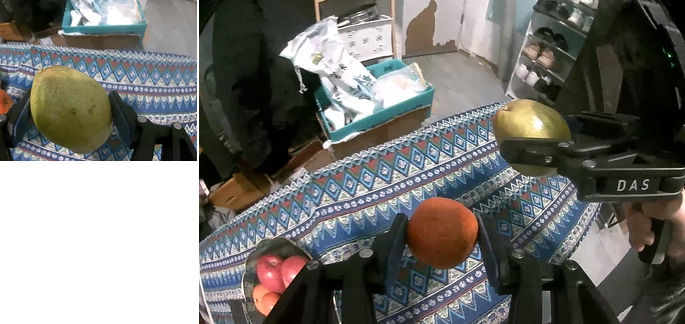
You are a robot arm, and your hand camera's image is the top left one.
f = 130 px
[request] Which is nearer to the camera, would you say: the green mango @ x=69, y=109 or the teal crate @ x=105, y=26?
[reply] Going with the green mango.
[request] distance from camera to the patterned cloth @ x=152, y=91 in millimetres?
[reply] 337 mm or so.
[request] At what distance from the camera does the spot at x=26, y=110 appear in millimetres?
[reply] Approximately 85 mm.
[request] At what distance from the camera does the spot at x=8, y=3 appear in millimetres?
[reply] Around 477 mm.
